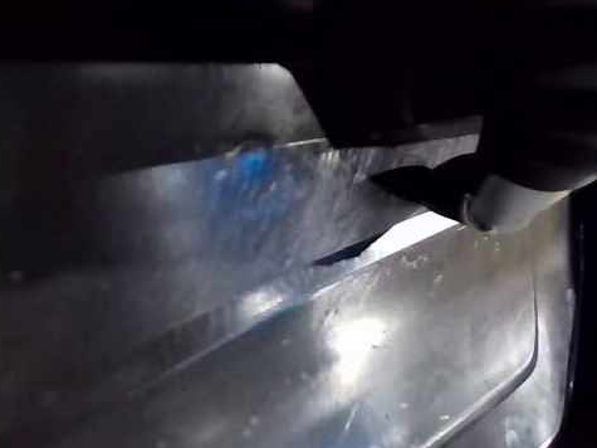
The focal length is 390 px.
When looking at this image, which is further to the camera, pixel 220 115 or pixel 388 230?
pixel 388 230

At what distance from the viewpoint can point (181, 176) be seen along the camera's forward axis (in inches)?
3.52

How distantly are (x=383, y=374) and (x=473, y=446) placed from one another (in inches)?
2.41

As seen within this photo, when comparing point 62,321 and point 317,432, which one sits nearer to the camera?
point 62,321

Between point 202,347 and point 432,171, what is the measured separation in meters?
0.079

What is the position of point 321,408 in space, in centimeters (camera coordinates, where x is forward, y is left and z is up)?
(11.4, -0.7, -5.4)

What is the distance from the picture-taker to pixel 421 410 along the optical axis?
0.437 feet

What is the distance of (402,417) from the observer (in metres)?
0.129

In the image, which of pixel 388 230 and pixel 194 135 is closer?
pixel 194 135

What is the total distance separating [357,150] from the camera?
0.371ft

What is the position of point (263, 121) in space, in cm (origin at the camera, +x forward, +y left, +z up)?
(9.7, 0.9, 2.5)

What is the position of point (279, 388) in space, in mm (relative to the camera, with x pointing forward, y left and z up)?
(106, 5, -44)

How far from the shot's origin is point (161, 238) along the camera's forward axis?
0.287ft

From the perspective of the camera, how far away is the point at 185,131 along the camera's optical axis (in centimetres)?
8.8

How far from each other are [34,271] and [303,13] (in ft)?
0.249

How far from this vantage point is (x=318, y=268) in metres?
0.108

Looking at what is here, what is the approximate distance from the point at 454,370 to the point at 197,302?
0.329 ft

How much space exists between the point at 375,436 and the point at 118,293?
0.092 m

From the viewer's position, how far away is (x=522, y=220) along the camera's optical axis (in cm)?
8.7

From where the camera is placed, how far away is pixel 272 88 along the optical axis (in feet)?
0.320
